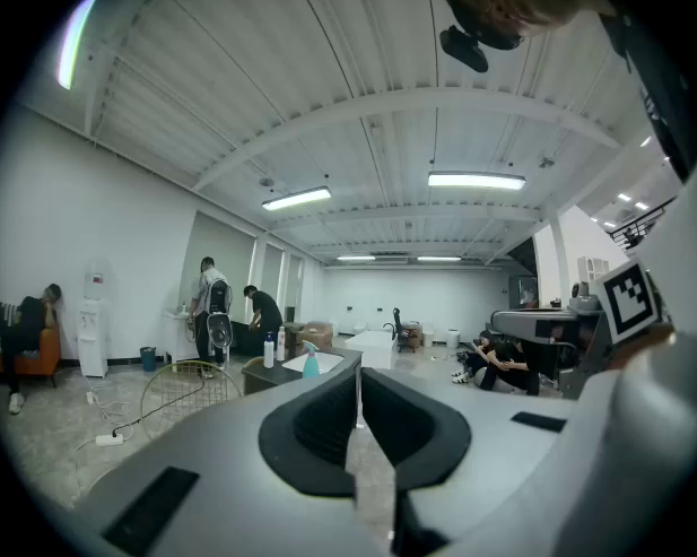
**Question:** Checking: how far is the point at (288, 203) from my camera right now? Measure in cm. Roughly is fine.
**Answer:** Somewhere near 226 cm.

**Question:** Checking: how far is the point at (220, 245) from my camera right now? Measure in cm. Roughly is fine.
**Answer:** Somewhere near 273 cm.

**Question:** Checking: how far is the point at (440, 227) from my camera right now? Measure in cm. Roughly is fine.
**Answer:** Somewhere near 316 cm.

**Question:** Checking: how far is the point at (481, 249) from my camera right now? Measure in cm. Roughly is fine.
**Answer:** Somewhere near 347 cm.

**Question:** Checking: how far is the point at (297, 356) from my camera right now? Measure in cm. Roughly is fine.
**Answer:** Somewhere near 107 cm.

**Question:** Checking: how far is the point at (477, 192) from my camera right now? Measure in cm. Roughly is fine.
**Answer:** Somewhere near 194 cm.

